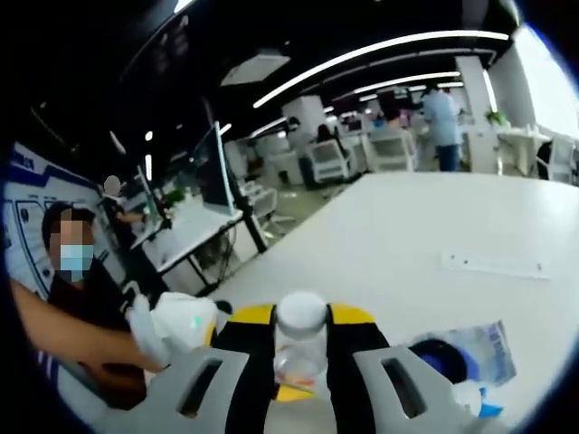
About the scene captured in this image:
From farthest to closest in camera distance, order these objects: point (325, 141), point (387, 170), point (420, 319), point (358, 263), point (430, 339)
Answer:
point (325, 141), point (387, 170), point (358, 263), point (420, 319), point (430, 339)

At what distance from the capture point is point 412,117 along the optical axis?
2343 mm

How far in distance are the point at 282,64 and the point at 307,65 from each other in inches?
41.75

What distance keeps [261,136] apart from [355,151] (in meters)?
2.539

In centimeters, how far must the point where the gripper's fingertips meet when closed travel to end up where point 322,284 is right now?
25.8

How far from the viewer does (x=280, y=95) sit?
430.5 centimetres

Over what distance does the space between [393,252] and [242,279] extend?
0.377m

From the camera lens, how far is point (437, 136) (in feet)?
5.741

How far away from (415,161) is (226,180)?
2247 millimetres

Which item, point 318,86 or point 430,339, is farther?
point 318,86

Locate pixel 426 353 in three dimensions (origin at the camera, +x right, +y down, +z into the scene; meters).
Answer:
(0.161, 0.168, 0.157)

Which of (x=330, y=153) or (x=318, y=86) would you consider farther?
(x=318, y=86)

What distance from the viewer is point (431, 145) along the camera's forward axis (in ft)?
6.693

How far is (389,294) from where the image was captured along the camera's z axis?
0.943 ft

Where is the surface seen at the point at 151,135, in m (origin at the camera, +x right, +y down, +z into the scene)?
(-3.367, -1.932, 3.102)

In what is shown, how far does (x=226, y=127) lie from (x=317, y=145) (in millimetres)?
3120

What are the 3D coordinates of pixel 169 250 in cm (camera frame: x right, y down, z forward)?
(-34.3, 8.3, 42.2)

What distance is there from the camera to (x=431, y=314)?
0.216 meters

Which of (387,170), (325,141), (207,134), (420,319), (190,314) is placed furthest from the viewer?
(325,141)

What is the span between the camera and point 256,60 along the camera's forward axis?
2.054 meters

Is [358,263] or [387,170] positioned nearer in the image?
[358,263]

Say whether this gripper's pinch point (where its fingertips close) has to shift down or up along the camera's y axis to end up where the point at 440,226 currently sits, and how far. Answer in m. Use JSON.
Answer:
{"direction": "up", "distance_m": 0.038}

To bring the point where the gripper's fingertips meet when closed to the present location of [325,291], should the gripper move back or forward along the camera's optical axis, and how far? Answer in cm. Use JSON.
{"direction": "forward", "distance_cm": 22.2}

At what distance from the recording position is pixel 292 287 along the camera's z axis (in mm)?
388

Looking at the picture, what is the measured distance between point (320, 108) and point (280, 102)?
3.502 feet

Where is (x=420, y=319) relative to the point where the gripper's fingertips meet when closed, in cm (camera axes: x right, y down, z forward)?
(17.1, 9.5, 9.0)

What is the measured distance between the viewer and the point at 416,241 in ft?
1.233
